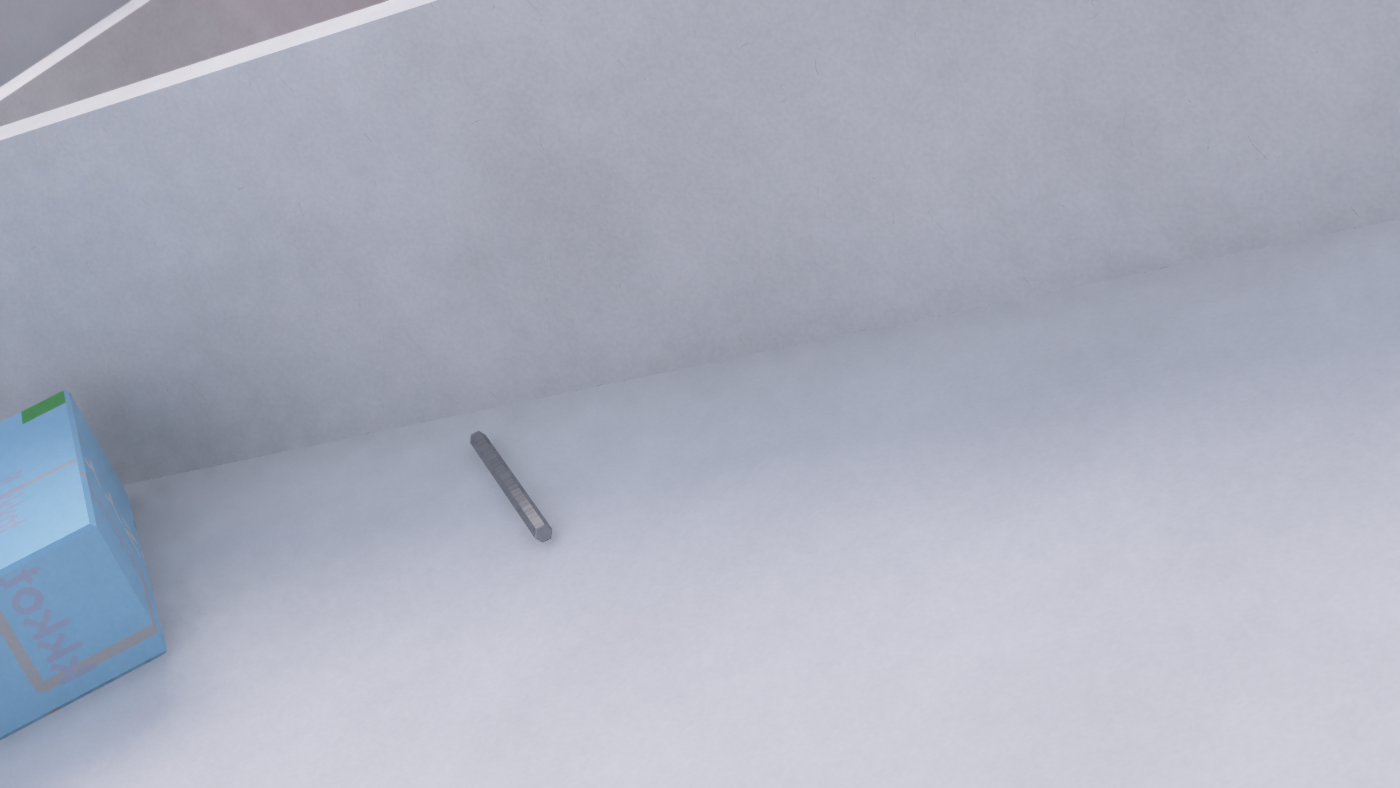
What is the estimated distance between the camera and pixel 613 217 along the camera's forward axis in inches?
15.35

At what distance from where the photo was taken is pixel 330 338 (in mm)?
426

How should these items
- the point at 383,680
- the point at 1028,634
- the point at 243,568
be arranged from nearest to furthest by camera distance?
1. the point at 1028,634
2. the point at 383,680
3. the point at 243,568

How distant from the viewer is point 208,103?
408 millimetres

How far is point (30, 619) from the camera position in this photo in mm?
370

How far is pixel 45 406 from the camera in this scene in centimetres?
44.2

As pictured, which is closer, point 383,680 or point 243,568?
point 383,680

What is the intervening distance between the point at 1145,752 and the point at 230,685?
0.165 metres

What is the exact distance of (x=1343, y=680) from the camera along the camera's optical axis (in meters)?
0.245

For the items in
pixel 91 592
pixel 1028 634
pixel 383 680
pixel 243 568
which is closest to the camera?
pixel 1028 634

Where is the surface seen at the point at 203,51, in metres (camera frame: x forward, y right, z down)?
(0.534, -0.116, -0.080)

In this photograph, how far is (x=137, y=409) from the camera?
45.4 cm

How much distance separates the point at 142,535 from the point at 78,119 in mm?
79

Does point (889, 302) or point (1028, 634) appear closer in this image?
point (1028, 634)

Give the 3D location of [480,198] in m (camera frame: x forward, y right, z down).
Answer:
(0.398, -0.038, -0.034)

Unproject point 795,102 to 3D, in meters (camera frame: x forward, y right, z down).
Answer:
(0.366, 0.015, -0.047)

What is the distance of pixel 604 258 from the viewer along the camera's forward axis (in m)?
0.395

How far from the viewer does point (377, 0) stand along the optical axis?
59.8 centimetres

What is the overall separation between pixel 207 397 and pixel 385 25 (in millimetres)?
96

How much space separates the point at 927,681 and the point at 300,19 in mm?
342

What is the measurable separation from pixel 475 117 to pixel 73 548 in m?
0.098

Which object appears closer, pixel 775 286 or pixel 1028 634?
pixel 1028 634

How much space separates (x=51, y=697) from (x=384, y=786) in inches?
3.61
